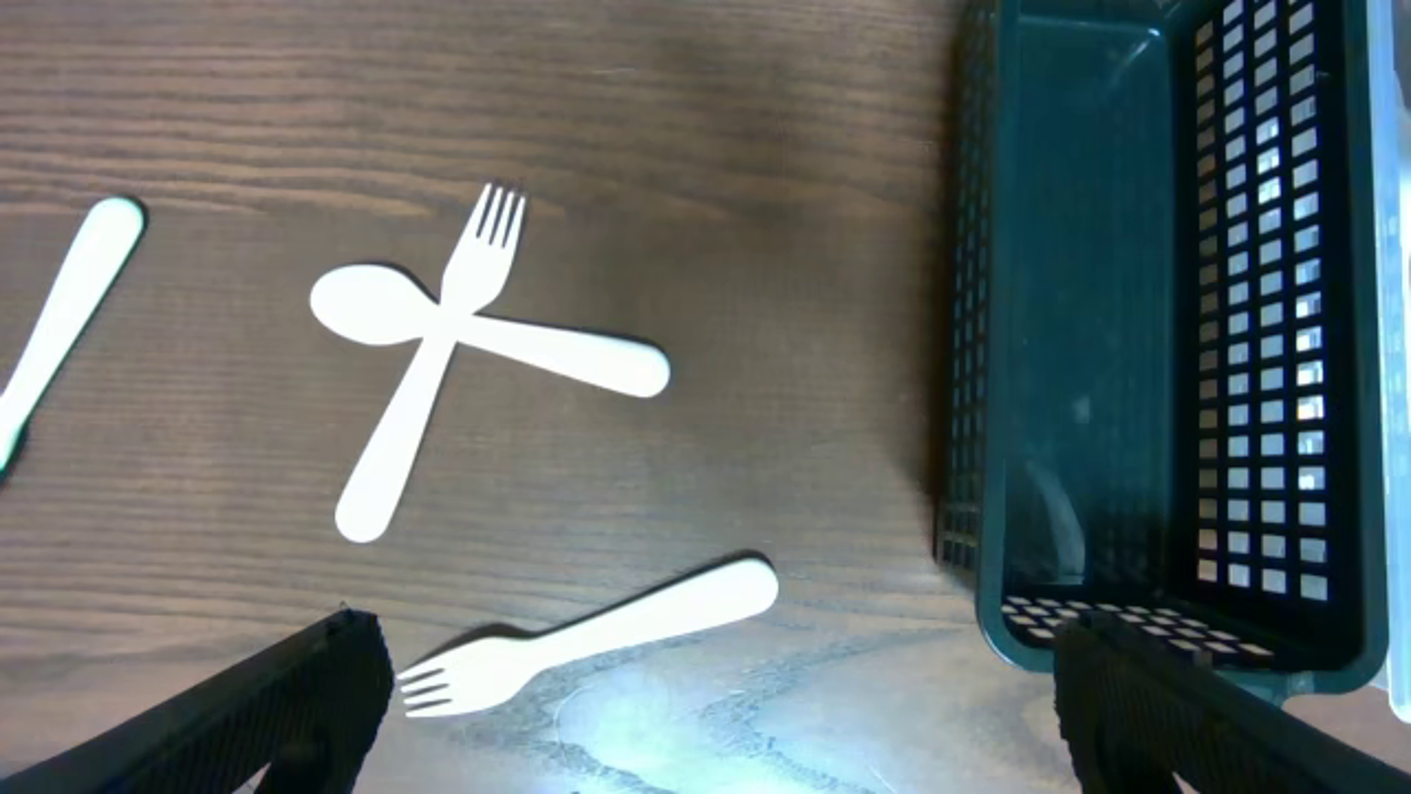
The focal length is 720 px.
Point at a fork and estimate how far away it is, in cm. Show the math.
Pixel: (472, 676)
Edges: (403, 700), (774, 577)
Size in pixels = sqrt((774 - 403)^2 + (700 - 577)^2) = 391 px
Real size: about 16.0 cm
Depth = focal length * real size / size in pixels = 720 * 16.0 / 391 = 29.5 cm
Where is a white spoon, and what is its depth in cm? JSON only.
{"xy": [104, 241], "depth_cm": 31.1}
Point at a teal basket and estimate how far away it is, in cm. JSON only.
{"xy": [1162, 475], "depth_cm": 31.0}
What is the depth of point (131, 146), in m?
0.320
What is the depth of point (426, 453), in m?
0.305
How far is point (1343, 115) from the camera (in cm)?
24.5
